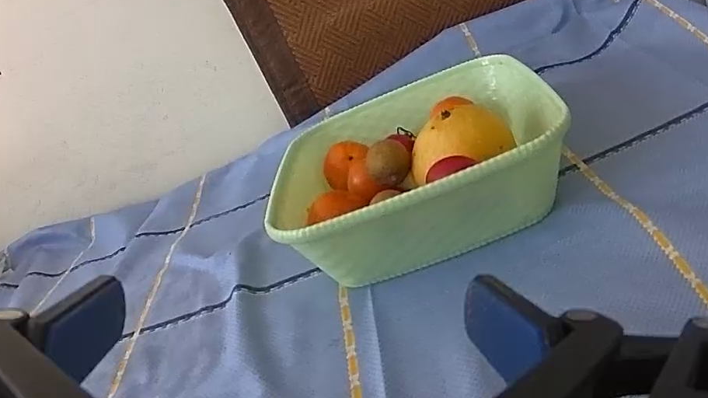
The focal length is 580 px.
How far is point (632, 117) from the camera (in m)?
0.327
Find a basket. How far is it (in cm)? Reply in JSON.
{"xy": [501, 195], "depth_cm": 27.0}
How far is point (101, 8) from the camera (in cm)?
57.3
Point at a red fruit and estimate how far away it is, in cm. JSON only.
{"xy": [450, 163], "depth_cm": 28.2}
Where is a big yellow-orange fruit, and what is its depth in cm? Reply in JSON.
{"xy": [471, 132], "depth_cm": 30.1}
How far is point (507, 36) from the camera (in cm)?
52.1
